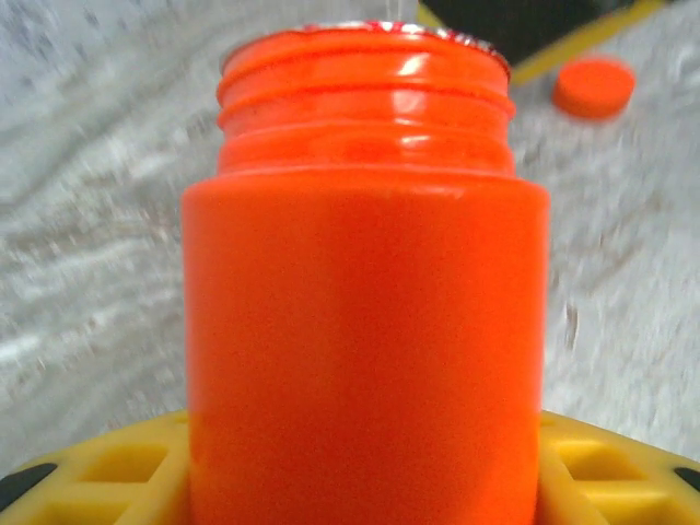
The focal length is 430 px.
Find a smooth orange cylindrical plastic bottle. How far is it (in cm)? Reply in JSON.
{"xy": [365, 234], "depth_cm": 4.9}
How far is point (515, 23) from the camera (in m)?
0.120
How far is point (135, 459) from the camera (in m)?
0.069
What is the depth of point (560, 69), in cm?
30.9
